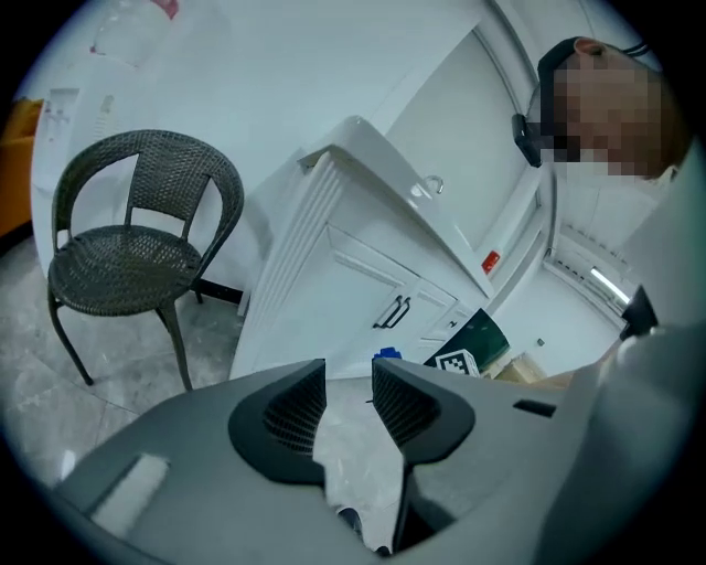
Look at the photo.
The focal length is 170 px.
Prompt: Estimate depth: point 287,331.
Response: Estimated at 35.6 cm.

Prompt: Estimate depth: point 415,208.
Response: Estimated at 25.6 cm.

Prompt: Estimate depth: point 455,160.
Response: Estimated at 91.7 cm.

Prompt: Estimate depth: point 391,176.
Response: Estimated at 21.0 cm.

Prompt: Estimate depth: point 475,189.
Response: Estimated at 113.1 cm.

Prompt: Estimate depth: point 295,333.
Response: Estimated at 36.8 cm.

